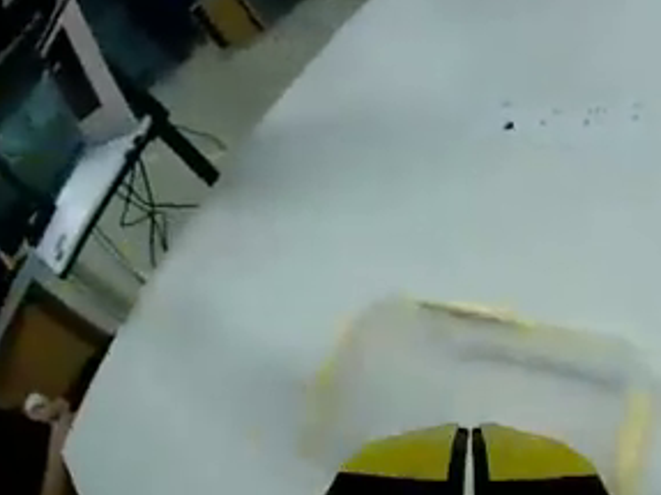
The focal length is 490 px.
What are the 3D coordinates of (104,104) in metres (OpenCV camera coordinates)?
(-0.383, -0.218, 0.719)

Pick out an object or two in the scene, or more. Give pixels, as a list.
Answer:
- clear plastic food container [475, 358]

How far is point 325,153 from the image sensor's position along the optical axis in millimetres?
601

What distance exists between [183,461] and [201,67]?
5301mm

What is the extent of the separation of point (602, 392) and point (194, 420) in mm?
375

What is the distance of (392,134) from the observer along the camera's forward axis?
1.731 ft

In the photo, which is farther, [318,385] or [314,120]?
[314,120]

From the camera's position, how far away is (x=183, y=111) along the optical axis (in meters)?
4.784

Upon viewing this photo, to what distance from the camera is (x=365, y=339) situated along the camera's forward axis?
1.226 ft

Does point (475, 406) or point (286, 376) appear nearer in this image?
point (475, 406)

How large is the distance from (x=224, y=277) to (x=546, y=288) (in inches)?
15.24

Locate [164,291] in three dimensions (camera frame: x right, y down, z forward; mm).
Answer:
(-238, 63, 664)

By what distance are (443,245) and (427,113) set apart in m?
0.195

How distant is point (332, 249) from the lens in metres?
0.470

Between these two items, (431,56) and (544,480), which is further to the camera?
(431,56)

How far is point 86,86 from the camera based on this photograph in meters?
0.730

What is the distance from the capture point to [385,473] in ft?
0.289

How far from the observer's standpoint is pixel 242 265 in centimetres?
56.2
